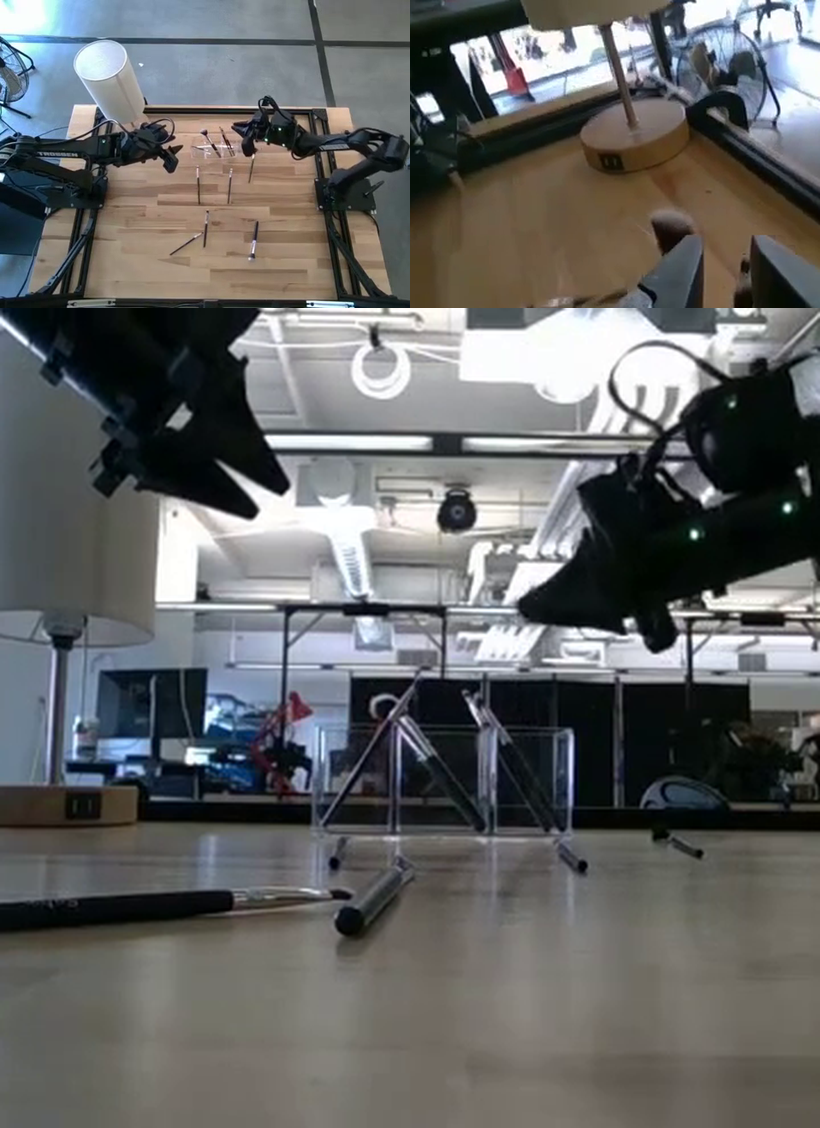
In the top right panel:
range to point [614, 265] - 0.359 m
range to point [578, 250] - 0.392 m
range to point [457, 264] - 0.425 m
